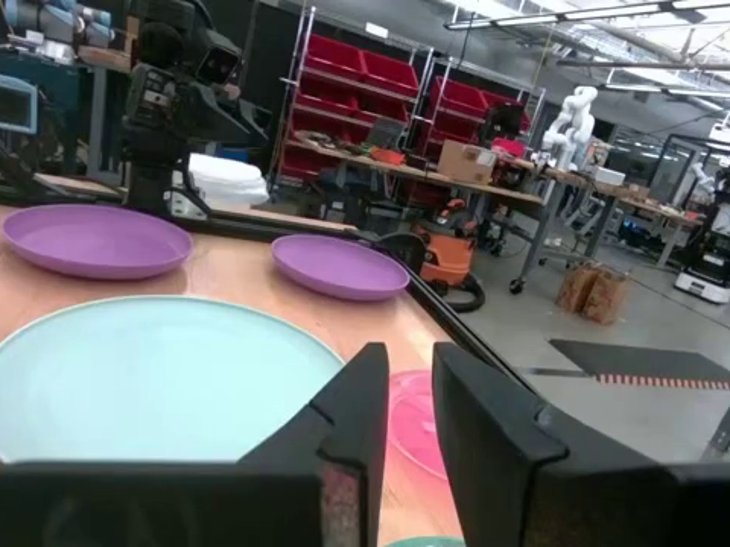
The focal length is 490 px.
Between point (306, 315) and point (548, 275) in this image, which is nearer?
point (306, 315)

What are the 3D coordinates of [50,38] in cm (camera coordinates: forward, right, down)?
(250.0, -161.6, -120.9)

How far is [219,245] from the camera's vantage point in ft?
2.276

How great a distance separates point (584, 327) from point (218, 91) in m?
3.618

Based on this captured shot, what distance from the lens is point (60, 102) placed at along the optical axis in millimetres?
2492

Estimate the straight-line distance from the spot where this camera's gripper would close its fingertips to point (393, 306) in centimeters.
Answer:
54.4

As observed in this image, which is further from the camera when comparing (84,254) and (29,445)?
(84,254)

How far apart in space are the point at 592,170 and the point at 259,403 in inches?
167.50

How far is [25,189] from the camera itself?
0.617m

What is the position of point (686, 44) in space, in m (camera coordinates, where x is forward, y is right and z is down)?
(5.221, 3.397, -2.419)

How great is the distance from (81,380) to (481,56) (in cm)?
552.5

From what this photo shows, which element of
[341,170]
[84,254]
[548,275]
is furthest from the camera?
[548,275]

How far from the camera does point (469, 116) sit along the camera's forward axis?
426.7 centimetres

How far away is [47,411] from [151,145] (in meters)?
0.432

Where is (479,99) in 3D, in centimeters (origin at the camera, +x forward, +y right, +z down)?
(426.0, 98.6, -149.8)

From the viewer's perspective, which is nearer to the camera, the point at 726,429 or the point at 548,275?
the point at 726,429

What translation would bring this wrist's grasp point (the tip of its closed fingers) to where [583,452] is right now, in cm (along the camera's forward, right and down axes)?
(-4.9, 1.8, 0.3)

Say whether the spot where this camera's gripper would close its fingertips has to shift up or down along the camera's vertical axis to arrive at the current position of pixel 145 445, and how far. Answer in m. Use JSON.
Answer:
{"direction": "down", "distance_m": 0.087}

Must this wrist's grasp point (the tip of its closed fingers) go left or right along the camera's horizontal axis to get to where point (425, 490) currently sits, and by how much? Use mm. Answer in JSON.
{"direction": "right", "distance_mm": 33}

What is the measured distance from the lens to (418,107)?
13.759 feet

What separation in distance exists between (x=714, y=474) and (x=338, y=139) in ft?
13.568

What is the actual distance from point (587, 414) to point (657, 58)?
4.813 metres

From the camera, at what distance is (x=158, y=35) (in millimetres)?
551

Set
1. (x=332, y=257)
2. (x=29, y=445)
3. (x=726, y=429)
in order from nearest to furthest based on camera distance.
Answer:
(x=29, y=445), (x=332, y=257), (x=726, y=429)

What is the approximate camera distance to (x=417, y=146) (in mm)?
4258

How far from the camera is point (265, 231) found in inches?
29.68

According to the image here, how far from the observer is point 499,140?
4.029 meters
